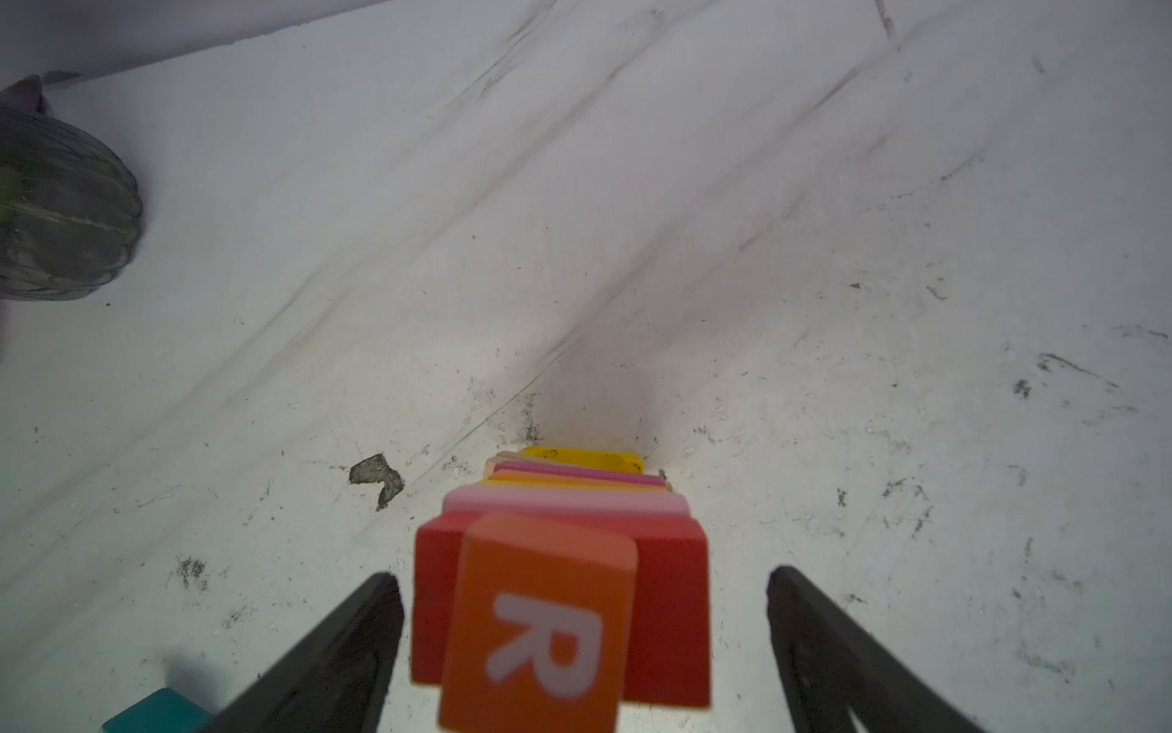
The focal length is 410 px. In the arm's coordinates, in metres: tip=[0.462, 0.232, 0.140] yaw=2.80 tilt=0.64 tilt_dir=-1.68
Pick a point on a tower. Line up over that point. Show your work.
Tower: at (672, 570)
Going straight down, the gripper lands at: (574, 590)
Error right in the picture ≈ 0.021 m
Error up in the picture ≈ 0.010 m
Picture right, in the arm's axes = (cos(yaw), sin(yaw)) = (cos(2.80), sin(2.80)) = (-0.942, 0.335)
Picture up, in the arm's axes = (-sin(yaw), cos(yaw)) = (-0.335, -0.942)
Move = error right * picture right + error up * picture up = 0.021 * (-0.942, 0.335) + 0.010 * (-0.335, -0.942) = (-0.023, -0.002) m
Target = tip + move = (0.462, 0.232) + (-0.023, -0.002) = (0.439, 0.230) m
Length of the move = sqrt((-0.023)^2 + (-0.002)^2) = 0.023 m
Lined up before moving (within 0.02 m)? 0.023 >= 0.02, so no
